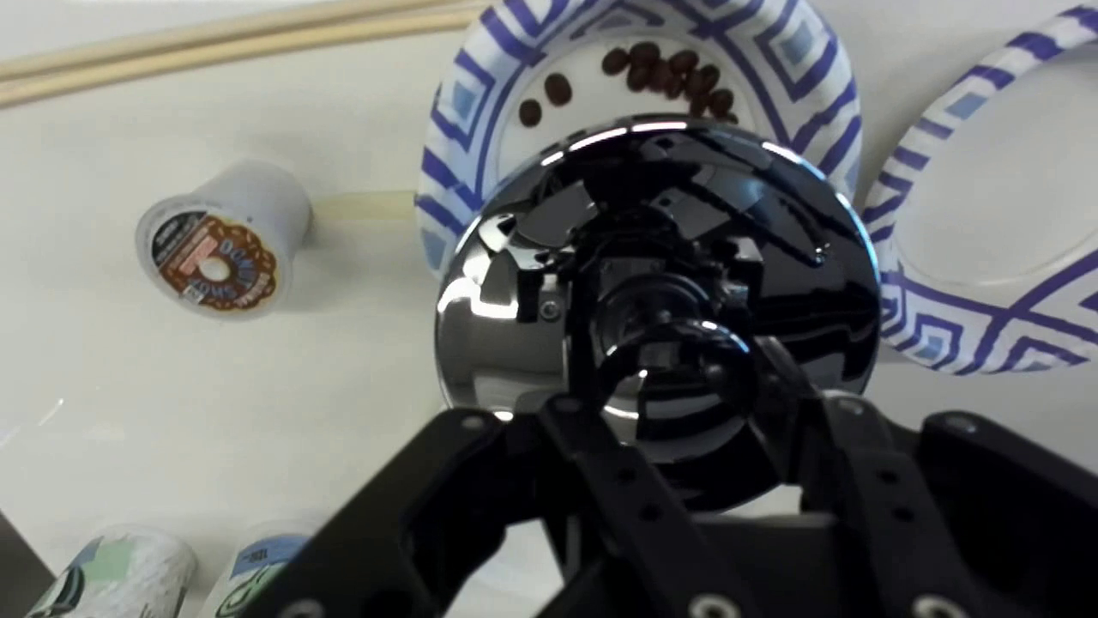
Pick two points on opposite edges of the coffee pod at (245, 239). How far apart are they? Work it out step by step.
Actual size ≈ 5.9 cm
Edges: (156, 285), (310, 207)
Apparent size = √((310 − 156)² + (285 − 207)²) = 173 px
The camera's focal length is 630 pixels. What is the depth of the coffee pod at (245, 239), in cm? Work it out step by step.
Depth = focal length × actual size / apparent size = 630 × 5.9 / 173 = 21.5 cm
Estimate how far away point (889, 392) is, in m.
0.32
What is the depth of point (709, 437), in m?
0.18
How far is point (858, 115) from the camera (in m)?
0.20
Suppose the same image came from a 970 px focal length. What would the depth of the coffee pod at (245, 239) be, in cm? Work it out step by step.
Depth = focal length × actual size / apparent size = 970 × 5.9 / 173 = 33.1 cm
